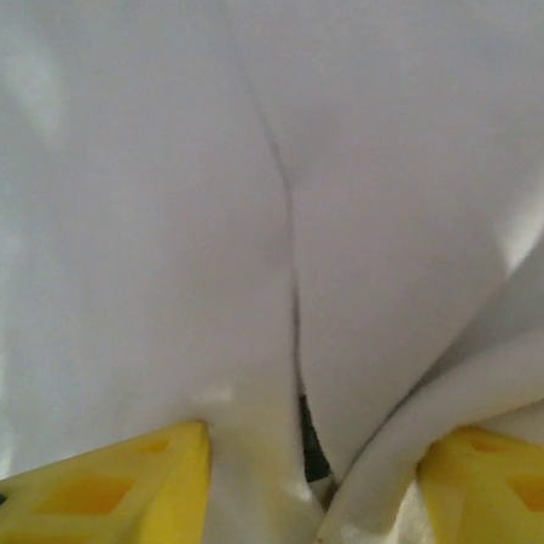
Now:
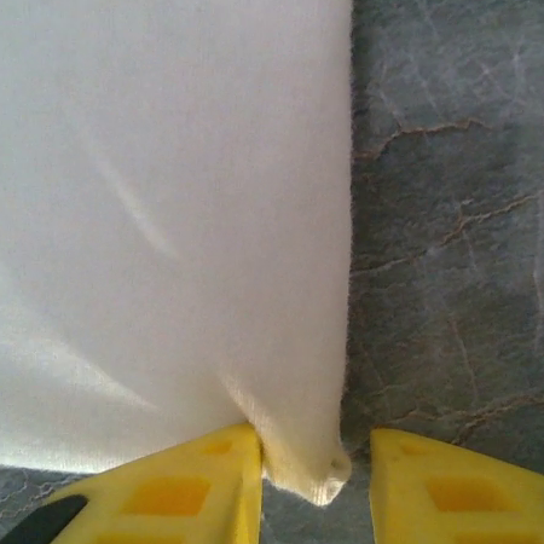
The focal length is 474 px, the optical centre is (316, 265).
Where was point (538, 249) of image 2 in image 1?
out of view
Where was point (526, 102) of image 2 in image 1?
out of view
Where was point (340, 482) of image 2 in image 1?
moved
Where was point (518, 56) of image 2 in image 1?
out of view
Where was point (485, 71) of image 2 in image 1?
out of view
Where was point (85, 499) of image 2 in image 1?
on the gripper
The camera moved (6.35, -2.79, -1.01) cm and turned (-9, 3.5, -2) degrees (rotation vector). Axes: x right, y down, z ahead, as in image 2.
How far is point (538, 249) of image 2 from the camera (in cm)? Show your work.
Same point in image 1: out of view, so can't triangulate
Depth ≈ 7.8 cm
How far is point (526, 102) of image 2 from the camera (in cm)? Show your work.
Same point in image 1: out of view, so can't triangulate
Depth ≈ 7.5 cm
